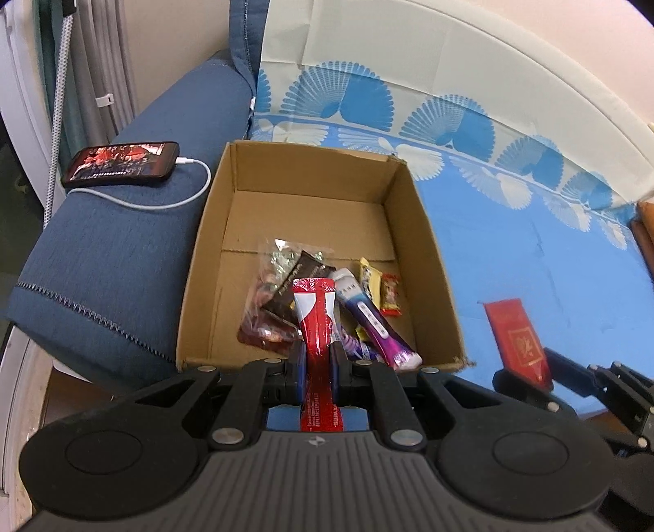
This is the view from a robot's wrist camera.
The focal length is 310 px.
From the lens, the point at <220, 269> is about 40.6 cm away.
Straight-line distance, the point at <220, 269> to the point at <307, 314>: 28.2 cm.
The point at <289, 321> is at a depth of 33.9 cm.
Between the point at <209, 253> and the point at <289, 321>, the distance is 12.9 cm.
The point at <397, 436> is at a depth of 5.8 cm.
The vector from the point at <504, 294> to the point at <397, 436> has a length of 54.4 cm.
